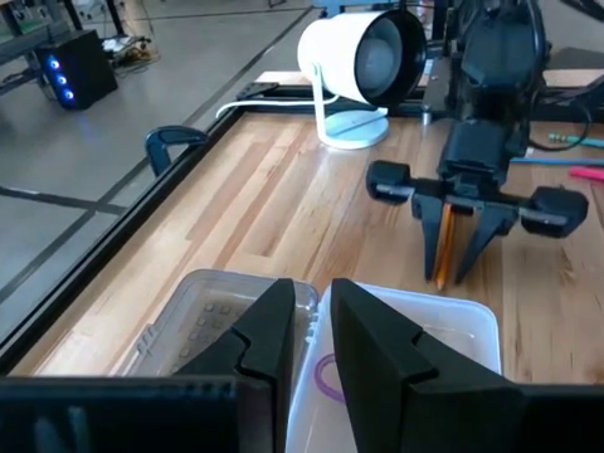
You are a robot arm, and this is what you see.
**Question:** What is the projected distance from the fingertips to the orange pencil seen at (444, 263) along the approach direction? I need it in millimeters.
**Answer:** ~254 millimeters.

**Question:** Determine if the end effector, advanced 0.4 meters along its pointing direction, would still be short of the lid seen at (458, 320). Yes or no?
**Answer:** No.

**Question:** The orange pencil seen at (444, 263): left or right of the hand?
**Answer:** Right.

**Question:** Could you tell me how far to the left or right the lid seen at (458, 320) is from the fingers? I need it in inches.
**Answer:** Right 5.1 inches.

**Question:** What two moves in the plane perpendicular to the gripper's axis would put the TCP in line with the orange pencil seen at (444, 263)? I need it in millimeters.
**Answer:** Right 144 millimeters, down 106 millimeters.

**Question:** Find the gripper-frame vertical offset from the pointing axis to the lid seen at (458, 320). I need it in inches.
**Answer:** Down 4.8 inches.

